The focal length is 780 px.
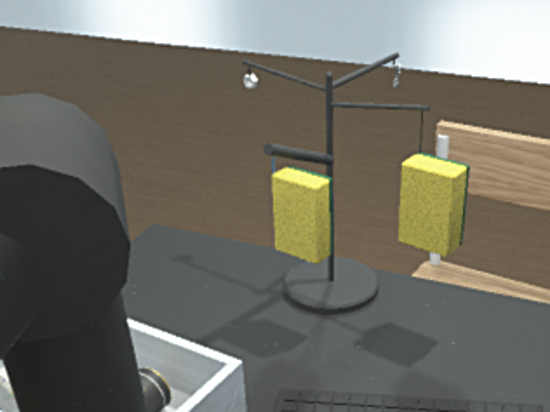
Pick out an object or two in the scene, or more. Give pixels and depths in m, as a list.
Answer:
- sponge (303, 214): 0.929 m

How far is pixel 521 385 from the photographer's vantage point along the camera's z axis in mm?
902

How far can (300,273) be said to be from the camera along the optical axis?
1127 mm

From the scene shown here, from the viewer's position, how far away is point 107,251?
1.330 ft

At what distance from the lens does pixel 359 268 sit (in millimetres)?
1133

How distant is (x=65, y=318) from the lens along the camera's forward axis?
0.417 metres

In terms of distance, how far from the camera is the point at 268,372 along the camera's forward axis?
0.948 metres
